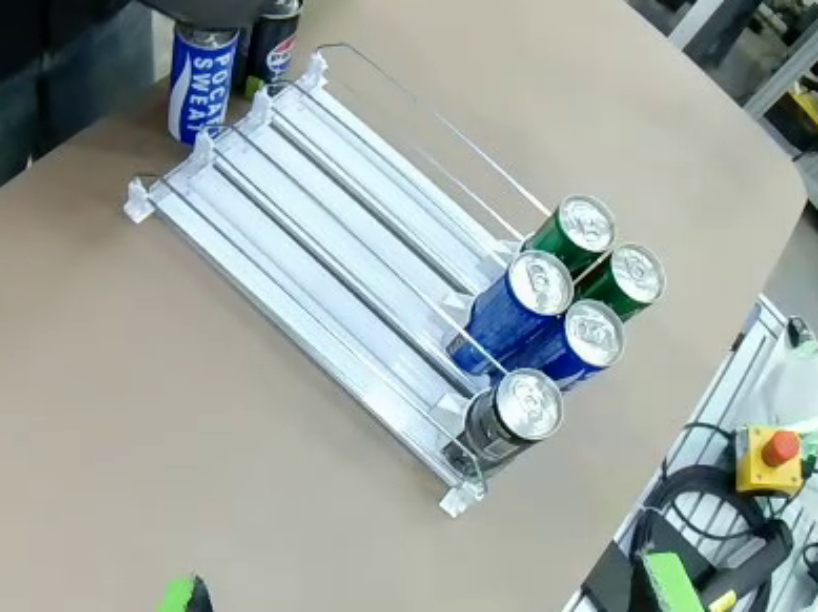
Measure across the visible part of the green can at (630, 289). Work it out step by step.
True size: about 4.9 cm
Opposite edges: (602, 261), (647, 306)
Size in pixels = sqrt((647 - 602)^2 + (306 - 261)^2) = 64 px
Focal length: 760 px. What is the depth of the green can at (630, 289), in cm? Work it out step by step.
Depth = focal length * true size / size in pixels = 760 * 4.9 / 64 = 58.2 cm
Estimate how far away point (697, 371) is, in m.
0.734
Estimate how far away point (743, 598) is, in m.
0.783
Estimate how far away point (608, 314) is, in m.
0.545
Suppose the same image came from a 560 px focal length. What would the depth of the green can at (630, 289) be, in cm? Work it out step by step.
Depth = focal length * true size / size in pixels = 560 * 4.9 / 64 = 42.9 cm
